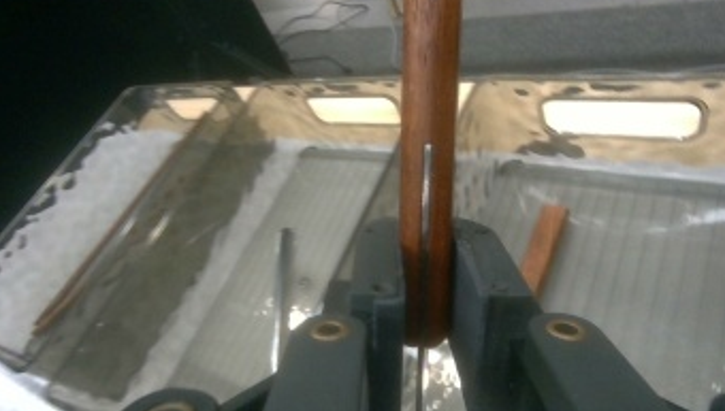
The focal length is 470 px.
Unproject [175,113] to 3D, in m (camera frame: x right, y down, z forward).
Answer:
(-0.193, -0.095, 0.492)

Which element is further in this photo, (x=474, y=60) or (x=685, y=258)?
(x=474, y=60)

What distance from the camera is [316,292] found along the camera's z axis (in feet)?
1.077

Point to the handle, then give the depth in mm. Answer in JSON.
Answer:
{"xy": [431, 128], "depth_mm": 85}

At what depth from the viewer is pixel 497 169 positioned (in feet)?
1.075

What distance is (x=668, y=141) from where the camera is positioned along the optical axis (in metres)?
0.259

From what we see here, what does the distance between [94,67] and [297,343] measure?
133.7cm

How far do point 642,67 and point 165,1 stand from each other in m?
1.348

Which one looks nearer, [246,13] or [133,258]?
[133,258]

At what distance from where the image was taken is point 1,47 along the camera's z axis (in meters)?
0.983

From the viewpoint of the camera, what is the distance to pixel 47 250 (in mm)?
430

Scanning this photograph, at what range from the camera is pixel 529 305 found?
72mm

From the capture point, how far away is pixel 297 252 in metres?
0.359

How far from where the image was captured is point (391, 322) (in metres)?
0.073

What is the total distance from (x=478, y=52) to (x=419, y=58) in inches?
61.93

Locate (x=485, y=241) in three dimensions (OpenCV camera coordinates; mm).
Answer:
(24, 7, 90)

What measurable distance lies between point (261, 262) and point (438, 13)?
0.311m

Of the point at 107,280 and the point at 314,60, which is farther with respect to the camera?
the point at 314,60
